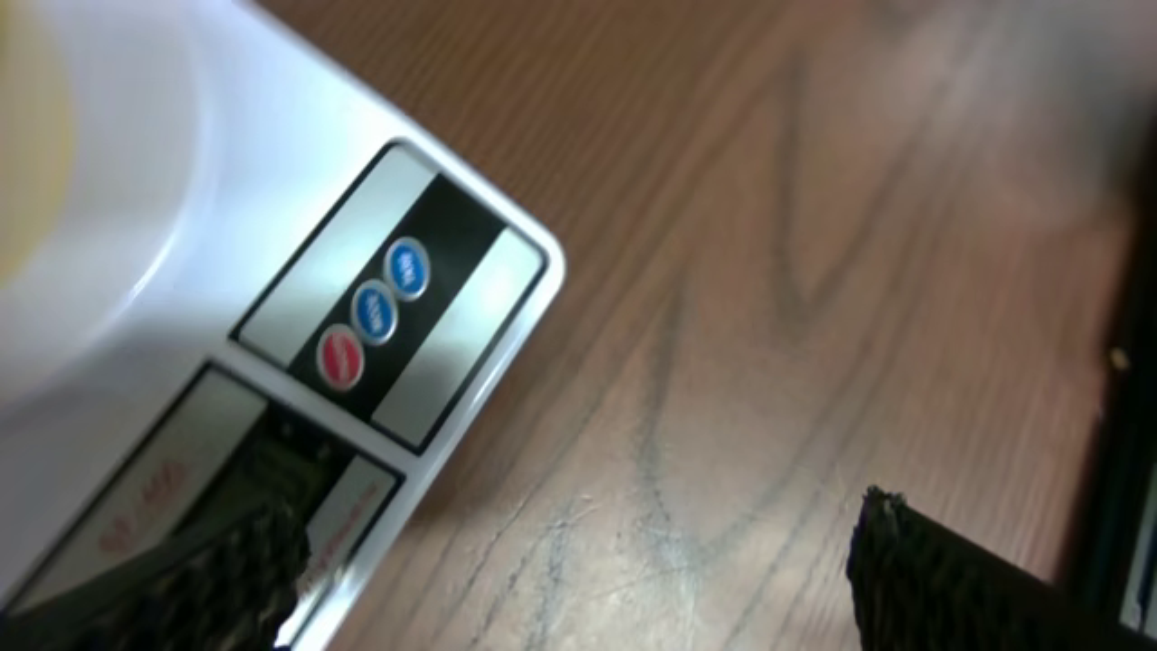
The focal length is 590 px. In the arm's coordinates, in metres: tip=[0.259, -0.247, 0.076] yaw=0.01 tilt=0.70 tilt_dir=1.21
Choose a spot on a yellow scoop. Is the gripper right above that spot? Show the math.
Yellow scoop: at (33, 80)
Going straight down, the gripper lands at: (495, 489)
Offset right in the picture ≈ -0.105 m
Offset up in the picture ≈ 0.086 m
Picture right, in the arm's axes = (cos(yaw), sin(yaw)) = (cos(0.01), sin(0.01)) = (1.000, 0.010)
Picture up, in the arm's axes = (-sin(yaw), cos(yaw)) = (-0.010, 1.000)
Move = offset right * picture right + offset up * picture up = -0.105 * (1.000, 0.010) + 0.086 * (-0.010, 1.000) = (-0.106, 0.085) m
Target = tip + move = (0.259, -0.247) + (-0.106, 0.085) = (0.153, -0.162) m
Distance to move = sqrt((-0.106)^2 + 0.085^2) = 0.136 m
Lined up (within 0.02 m)? 0.136 >= 0.02, so no
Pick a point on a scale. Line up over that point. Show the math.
Scale: at (275, 299)
Going straight down, the gripper lands at: (495, 489)
Offset right in the picture ≈ -0.060 m
Offset up in the picture ≈ 0.049 m
Picture right, in the arm's axes = (cos(yaw), sin(yaw)) = (cos(0.01), sin(0.01)) = (1.000, 0.010)
Picture up, in the arm's axes = (-sin(yaw), cos(yaw)) = (-0.010, 1.000)
Move = offset right * picture right + offset up * picture up = -0.060 * (1.000, 0.010) + 0.049 * (-0.010, 1.000) = (-0.060, 0.048) m
Target = tip + move = (0.259, -0.247) + (-0.060, 0.048) = (0.199, -0.199) m
Distance to move = sqrt((-0.060)^2 + 0.048^2) = 0.077 m
Already lined up (within 0.02 m)? 0.077 >= 0.02, so no
